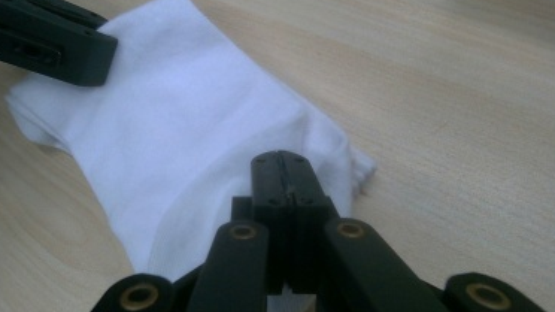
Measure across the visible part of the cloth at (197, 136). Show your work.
Physical size ≈ 7.7 cm
Endpoints: (106, 211), (272, 77)
Size in the image = √((272 − 106)² + (211 − 77)²) = 213 px
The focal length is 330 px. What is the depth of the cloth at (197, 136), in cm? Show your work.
Distance = focal length × physical size ÷ size in the image = 330 × 7.7 ÷ 213 = 11.9 cm
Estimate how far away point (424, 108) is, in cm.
12.1
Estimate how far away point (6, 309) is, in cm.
14.8
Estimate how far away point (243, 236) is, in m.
0.066
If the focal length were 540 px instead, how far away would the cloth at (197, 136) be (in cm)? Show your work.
Distance = focal length × physical size ÷ size in the image = 540 × 7.7 ÷ 213 = 19.5 cm
